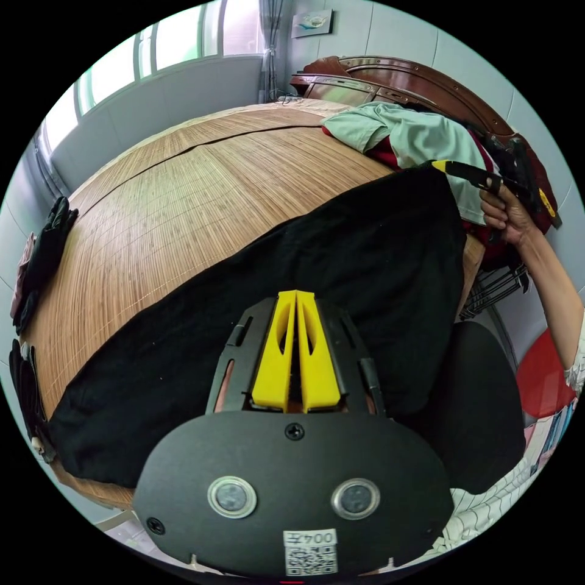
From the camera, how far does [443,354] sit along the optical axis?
5.68 inches

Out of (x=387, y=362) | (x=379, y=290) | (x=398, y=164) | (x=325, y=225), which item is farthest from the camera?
(x=398, y=164)

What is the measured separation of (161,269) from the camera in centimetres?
20.2

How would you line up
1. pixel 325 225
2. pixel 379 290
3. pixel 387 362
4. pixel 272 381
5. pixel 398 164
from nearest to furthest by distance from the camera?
pixel 272 381 → pixel 387 362 → pixel 379 290 → pixel 325 225 → pixel 398 164

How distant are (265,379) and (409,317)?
17.8 centimetres

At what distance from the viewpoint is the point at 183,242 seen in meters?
0.224

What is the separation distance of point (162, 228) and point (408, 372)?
1.337 feet

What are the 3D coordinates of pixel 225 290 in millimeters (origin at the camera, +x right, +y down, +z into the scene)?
(-74, -8, 177)

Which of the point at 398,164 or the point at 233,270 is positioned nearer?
the point at 233,270

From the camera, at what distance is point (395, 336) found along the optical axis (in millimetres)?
161

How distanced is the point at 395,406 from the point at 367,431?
12.1cm

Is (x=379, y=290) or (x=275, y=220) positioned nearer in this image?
(x=379, y=290)

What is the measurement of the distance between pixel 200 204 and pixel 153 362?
0.272m

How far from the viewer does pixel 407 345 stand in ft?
0.506

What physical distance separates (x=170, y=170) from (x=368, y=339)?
612 mm

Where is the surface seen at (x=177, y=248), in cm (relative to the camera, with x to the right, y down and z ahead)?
(-17.6, -7.5, 21.9)

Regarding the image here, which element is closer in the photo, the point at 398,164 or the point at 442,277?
the point at 442,277

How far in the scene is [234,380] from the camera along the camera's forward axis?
6.5cm

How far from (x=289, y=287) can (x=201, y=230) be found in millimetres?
178

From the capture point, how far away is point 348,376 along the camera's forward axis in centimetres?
6.9

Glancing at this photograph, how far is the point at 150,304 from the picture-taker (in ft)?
0.595

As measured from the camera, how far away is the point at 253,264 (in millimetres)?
191

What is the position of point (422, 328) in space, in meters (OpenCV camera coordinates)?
(0.146, 0.034, 0.163)
